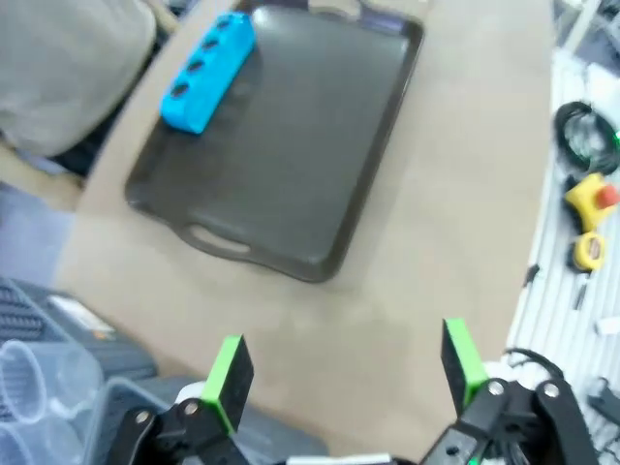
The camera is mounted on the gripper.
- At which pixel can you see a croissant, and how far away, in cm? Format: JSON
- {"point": null, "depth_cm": null}
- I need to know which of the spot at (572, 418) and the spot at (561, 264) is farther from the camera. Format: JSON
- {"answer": "spot at (561, 264)"}
